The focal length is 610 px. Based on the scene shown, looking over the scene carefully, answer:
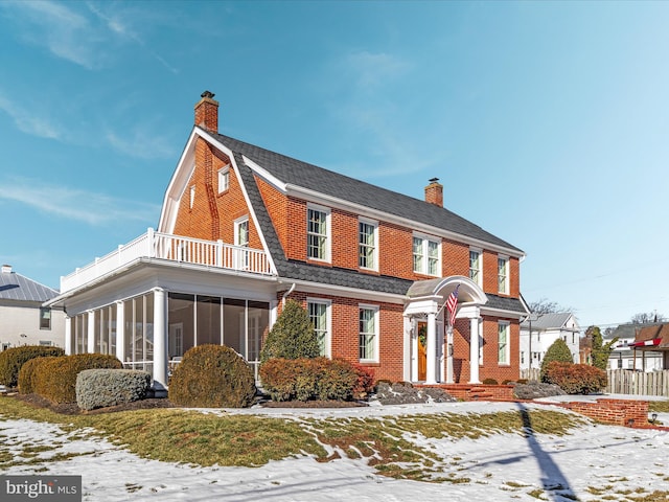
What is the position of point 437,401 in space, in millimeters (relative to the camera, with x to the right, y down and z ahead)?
(3174, 4624, 18859)

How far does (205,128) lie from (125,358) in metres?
9.24

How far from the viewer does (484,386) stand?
864 inches

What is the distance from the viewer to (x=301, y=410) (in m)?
14.4

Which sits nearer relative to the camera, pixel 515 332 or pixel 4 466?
pixel 4 466

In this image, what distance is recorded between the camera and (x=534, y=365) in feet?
228

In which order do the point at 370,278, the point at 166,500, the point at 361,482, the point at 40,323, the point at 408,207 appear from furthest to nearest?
the point at 40,323 → the point at 408,207 → the point at 370,278 → the point at 361,482 → the point at 166,500

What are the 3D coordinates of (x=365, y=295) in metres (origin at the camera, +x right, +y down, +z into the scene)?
(1.09, 1.56, 21.55)

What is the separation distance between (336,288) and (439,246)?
23.8 feet

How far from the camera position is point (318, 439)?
1105 cm

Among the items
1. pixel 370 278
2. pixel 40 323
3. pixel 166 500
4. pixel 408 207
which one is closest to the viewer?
pixel 166 500

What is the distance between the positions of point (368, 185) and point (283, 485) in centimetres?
2055

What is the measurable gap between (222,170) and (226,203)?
1.31m

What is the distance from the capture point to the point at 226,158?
875 inches

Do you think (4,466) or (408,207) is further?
(408,207)

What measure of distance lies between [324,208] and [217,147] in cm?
461

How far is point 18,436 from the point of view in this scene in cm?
1179

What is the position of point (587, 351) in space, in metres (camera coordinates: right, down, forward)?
(26.62, 10.59, 64.25)

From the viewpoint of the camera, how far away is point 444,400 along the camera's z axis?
19.0 metres

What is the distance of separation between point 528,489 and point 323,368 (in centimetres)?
802

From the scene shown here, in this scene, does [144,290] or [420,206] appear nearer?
[144,290]

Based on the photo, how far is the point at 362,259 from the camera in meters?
22.5

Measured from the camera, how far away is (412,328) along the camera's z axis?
23.6m
